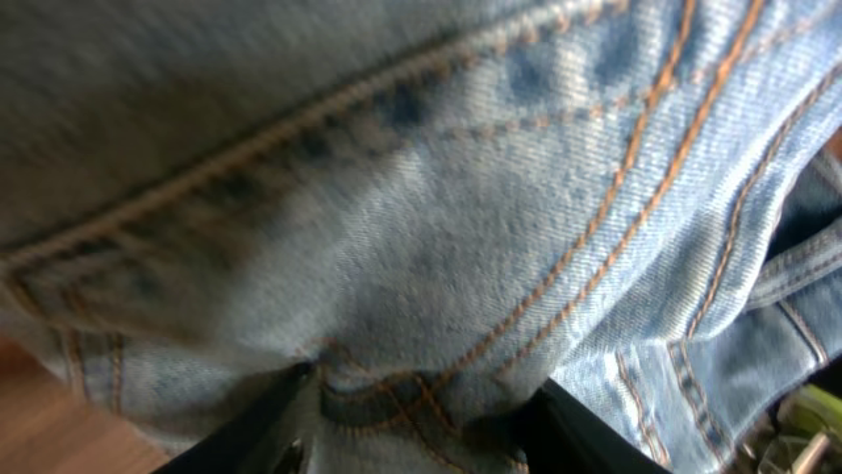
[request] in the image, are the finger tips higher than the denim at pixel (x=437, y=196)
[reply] No.
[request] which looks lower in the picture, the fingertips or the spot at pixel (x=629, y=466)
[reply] The spot at pixel (x=629, y=466).
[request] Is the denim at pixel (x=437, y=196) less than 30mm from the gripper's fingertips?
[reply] No.
